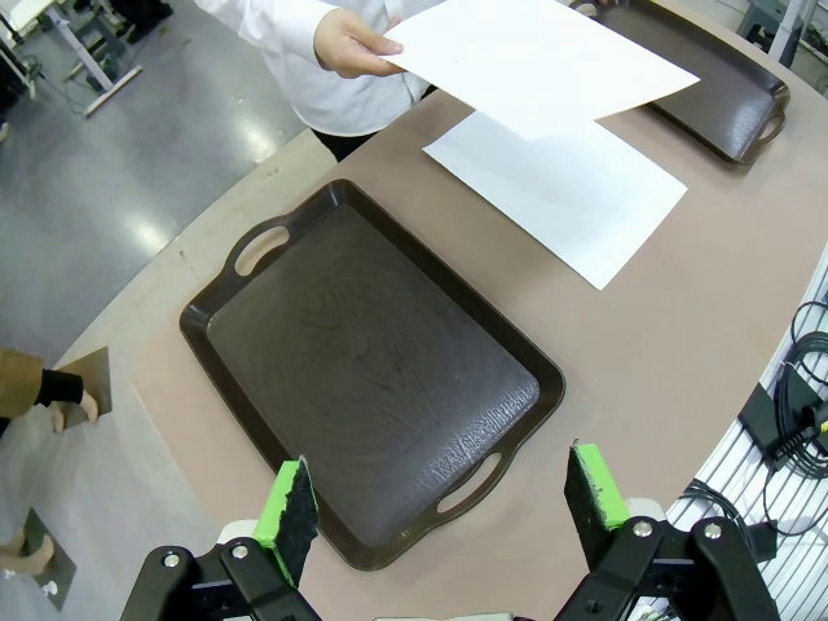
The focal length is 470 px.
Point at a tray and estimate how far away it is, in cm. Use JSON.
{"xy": [355, 356], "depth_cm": 52.0}
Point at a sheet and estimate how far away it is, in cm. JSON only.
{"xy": [576, 188], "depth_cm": 56.3}
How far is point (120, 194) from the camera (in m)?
1.929
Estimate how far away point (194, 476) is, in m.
0.500
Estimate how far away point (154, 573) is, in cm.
7.4
